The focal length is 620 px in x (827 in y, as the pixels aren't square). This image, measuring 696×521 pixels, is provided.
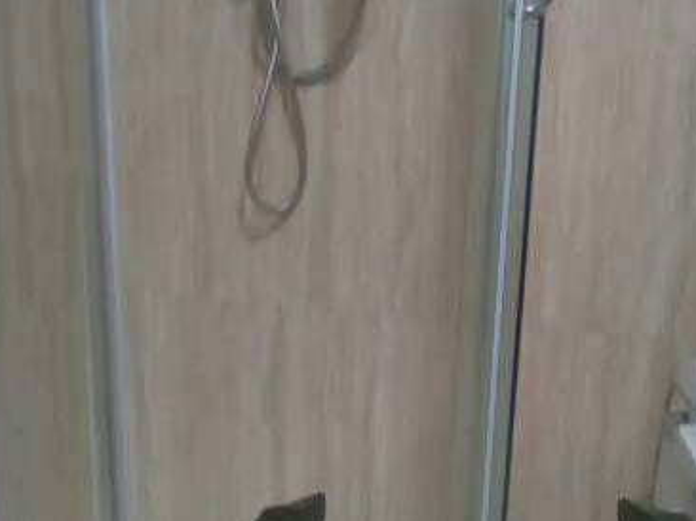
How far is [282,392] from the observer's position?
4.335 feet

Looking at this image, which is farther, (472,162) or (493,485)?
(472,162)

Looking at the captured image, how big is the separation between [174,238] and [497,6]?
73.6 cm

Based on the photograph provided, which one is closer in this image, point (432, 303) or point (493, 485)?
point (493, 485)

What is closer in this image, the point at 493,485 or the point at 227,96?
the point at 493,485

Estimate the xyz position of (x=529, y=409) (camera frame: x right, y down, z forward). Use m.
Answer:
(0.389, 0.237, 1.269)

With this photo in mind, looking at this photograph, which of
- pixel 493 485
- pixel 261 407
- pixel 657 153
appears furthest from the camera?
pixel 261 407

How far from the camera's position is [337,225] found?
1275 mm

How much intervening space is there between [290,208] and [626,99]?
69.3cm

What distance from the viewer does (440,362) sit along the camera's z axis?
1273 mm

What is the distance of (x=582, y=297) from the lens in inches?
48.61

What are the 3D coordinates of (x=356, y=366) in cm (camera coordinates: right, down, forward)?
(2.5, 16.4, 129.6)

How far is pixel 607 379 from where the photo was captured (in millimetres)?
1242

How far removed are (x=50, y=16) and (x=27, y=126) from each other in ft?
0.510

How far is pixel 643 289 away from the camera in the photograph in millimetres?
1217

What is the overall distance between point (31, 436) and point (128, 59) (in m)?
0.549

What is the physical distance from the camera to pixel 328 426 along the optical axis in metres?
1.316

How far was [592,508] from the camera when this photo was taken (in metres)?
1.267

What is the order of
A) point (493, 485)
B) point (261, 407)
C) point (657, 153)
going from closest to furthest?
point (493, 485), point (657, 153), point (261, 407)

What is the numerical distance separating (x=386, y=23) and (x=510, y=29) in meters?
0.431

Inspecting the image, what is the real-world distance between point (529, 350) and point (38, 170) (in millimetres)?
950

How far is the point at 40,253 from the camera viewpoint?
1.206 metres

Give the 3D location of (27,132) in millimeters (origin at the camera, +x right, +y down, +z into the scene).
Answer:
(-534, -161, 1164)
